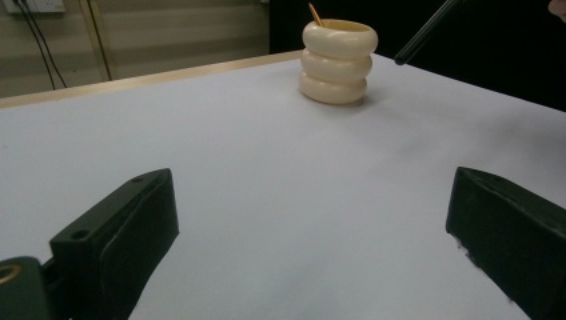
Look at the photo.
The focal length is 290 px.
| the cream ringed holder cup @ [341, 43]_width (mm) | 98 |
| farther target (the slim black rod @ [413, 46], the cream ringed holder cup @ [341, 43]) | cream ringed holder cup |
